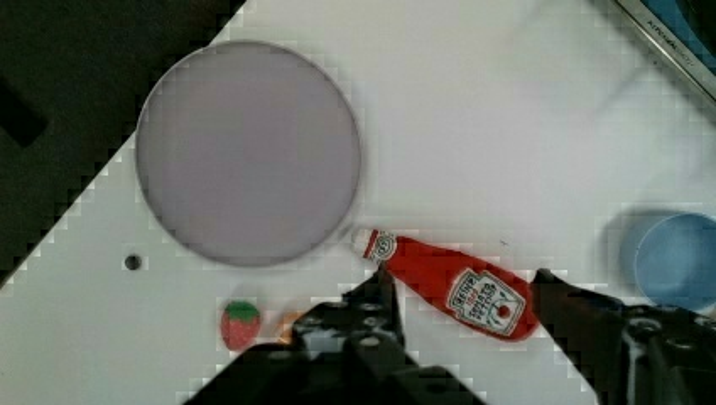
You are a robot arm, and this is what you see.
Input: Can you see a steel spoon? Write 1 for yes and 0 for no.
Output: 0
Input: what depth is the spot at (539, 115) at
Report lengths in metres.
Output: 0.587
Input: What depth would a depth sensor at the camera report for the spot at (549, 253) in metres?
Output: 0.593
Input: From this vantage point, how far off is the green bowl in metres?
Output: Not in frame.
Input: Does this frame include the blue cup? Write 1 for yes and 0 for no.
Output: 1
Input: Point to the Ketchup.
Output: (456, 286)
